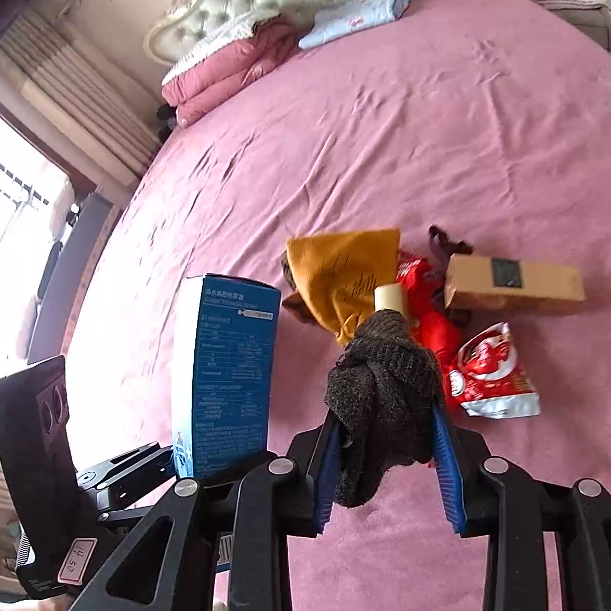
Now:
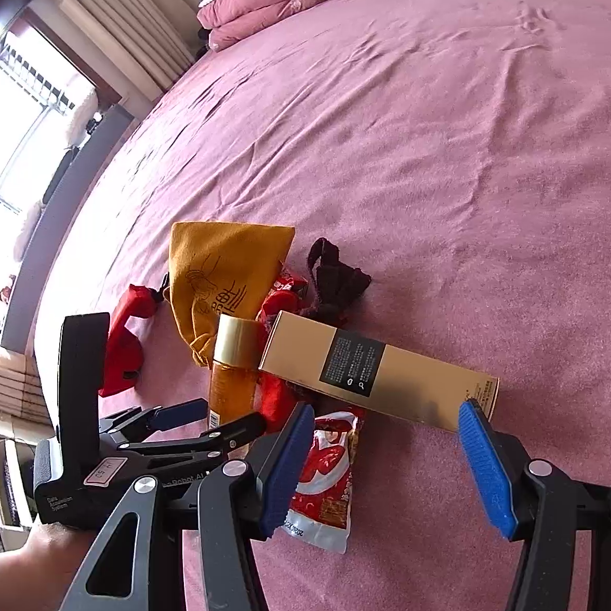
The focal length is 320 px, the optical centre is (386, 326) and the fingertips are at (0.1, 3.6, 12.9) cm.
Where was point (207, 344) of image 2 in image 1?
[360, 319]
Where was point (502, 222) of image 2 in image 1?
[535, 197]
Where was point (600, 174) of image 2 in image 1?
[577, 154]
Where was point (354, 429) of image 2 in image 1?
[507, 331]
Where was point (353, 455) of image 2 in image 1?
[514, 346]
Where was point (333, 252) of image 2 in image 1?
[445, 233]
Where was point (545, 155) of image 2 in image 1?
[541, 151]
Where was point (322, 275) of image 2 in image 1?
[441, 248]
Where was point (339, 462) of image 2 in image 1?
[510, 351]
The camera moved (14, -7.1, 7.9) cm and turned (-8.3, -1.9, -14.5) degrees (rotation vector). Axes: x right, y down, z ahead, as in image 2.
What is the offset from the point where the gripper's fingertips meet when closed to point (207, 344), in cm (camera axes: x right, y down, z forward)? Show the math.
Match in image 1: (360, 319)
Lens distortion: too large to triangulate
Estimated depth ≈ 23.0 cm
Right of the camera ≈ -14.5 cm
Down from the camera ≈ 1.5 cm
From the fingertips = (right, down, depth) - fingertips = (-14.5, 1.5, 23.0) - (0.1, 3.6, 12.9) = (-14.6, -2.1, 10.1) cm
Between the fingers? no
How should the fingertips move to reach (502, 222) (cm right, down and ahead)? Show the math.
Match in image 1: (535, 197)
Lens distortion: too large to triangulate
Estimated depth ≈ 22.2 cm
Right of the camera ≈ 8.8 cm
Down from the camera ≈ -7.9 cm
From the fingertips = (right, down, depth) - fingertips = (8.8, -7.9, 22.2) - (0.1, 3.6, 12.9) = (8.7, -11.5, 9.3) cm
Between the fingers? no
